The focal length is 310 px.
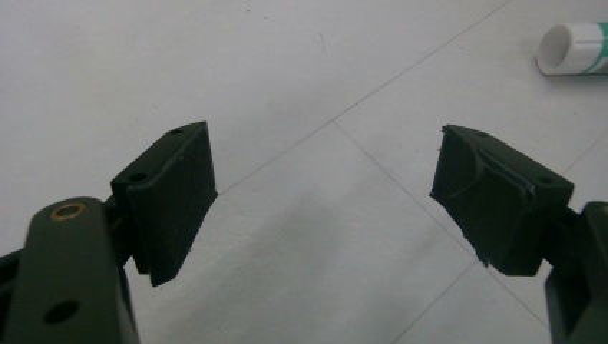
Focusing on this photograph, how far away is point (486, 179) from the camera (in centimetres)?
8.1

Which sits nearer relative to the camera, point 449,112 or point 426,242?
point 426,242

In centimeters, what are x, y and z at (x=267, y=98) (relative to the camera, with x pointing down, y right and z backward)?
(-4.0, -1.9, -16.9)

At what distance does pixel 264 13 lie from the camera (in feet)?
0.66

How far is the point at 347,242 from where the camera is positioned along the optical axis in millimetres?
131

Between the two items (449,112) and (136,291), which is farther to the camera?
(449,112)

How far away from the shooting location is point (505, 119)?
15.7 centimetres

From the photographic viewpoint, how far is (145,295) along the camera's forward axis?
12.2cm

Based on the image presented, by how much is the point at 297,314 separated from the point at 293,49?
14.5 centimetres

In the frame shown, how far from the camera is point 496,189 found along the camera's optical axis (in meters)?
0.08

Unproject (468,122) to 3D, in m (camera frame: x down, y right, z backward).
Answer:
(-0.025, 0.084, -0.157)

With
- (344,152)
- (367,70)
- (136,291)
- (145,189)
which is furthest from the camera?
(367,70)

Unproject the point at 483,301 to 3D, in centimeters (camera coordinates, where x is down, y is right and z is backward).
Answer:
(5.0, 7.0, -11.8)

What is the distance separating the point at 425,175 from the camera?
0.473 feet

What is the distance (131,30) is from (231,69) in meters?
0.08

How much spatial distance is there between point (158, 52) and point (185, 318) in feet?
0.50

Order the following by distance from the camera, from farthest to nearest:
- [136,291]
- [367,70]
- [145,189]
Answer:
1. [367,70]
2. [136,291]
3. [145,189]

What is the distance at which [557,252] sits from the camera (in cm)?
7.0

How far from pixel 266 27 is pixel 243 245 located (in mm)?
138

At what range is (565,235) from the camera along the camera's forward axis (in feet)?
0.22

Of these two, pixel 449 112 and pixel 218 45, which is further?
pixel 218 45

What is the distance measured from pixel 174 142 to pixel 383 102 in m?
0.11

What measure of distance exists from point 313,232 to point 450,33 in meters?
0.15
